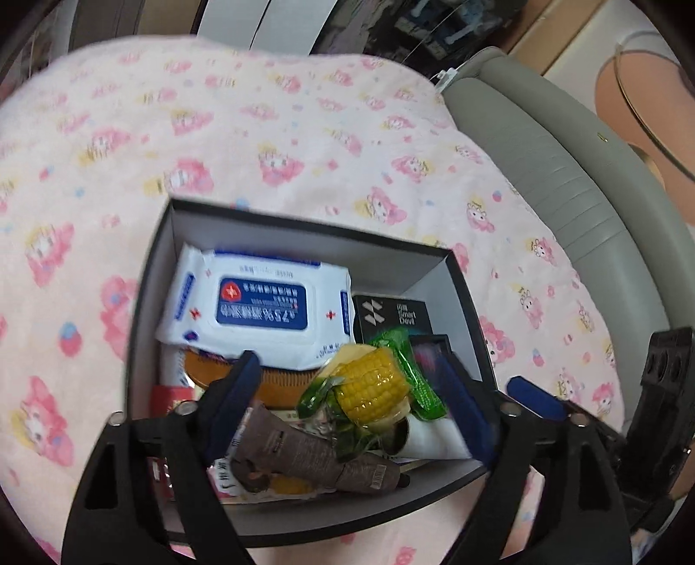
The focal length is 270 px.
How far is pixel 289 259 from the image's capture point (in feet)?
0.82

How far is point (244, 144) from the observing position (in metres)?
0.37

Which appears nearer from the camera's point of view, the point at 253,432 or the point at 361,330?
the point at 253,432

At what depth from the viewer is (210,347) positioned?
176 millimetres

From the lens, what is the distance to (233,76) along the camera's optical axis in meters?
0.50

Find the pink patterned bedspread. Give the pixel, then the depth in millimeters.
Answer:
[303,130], 482 millimeters

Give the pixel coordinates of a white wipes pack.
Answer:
(261, 304)

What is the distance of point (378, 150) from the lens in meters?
0.56

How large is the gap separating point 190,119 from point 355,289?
0.42m

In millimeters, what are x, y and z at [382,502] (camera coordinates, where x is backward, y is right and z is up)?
(-153, 28, -168)

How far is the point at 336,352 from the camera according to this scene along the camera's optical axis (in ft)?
0.69

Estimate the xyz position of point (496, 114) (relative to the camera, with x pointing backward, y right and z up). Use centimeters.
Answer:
(-77.3, 59.4, 66.8)

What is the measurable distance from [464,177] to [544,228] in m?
0.27

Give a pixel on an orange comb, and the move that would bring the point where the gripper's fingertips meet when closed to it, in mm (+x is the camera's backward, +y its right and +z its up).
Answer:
[277, 385], offset (-64, -54, -45)

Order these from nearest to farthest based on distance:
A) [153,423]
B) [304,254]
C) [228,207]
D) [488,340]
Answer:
[153,423] < [228,207] < [304,254] < [488,340]

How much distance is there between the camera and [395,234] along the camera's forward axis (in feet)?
1.39

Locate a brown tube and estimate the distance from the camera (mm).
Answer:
(303,456), 157 mm

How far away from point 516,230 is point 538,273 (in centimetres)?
11.7

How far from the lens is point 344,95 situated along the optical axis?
0.67m

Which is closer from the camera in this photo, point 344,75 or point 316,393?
point 316,393

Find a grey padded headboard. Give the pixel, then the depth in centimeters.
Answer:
[555,174], 58.5 centimeters

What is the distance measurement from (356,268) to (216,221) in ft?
0.49
